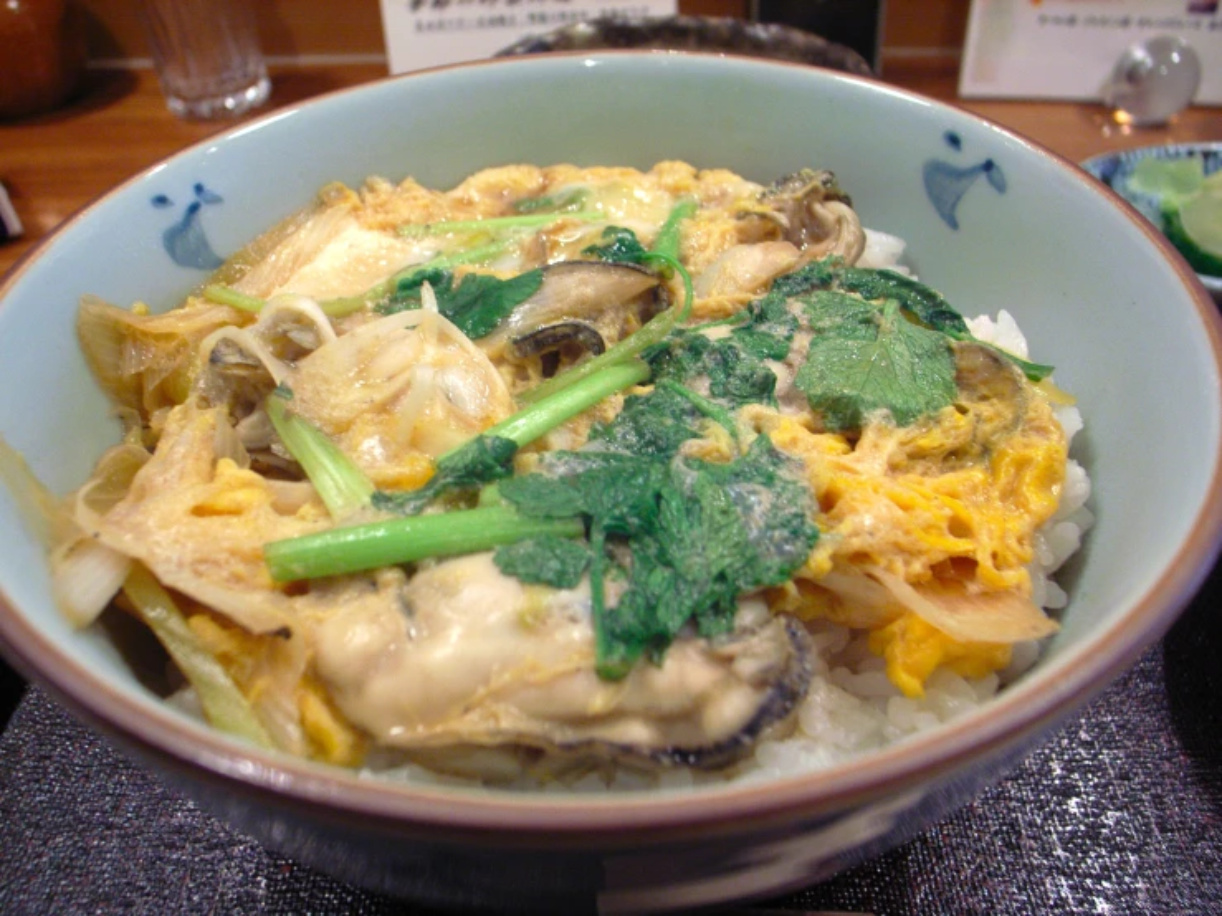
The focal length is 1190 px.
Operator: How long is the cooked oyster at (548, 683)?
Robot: 0.06 meters
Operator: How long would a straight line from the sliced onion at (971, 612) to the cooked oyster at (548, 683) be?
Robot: 0.06 meters
